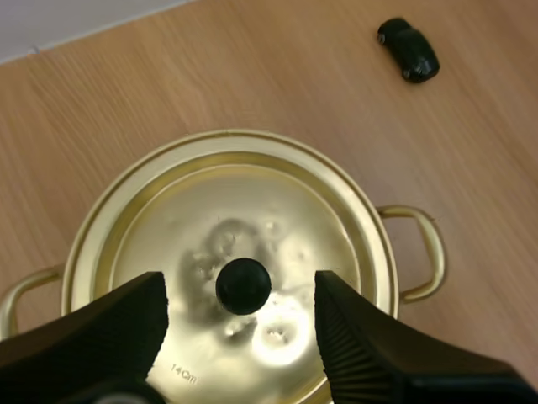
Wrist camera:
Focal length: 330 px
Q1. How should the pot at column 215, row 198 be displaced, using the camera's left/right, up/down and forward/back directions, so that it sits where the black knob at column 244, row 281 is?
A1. 18 mm right, then 39 mm down, then 25 mm back

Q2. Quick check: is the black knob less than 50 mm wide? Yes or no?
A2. yes

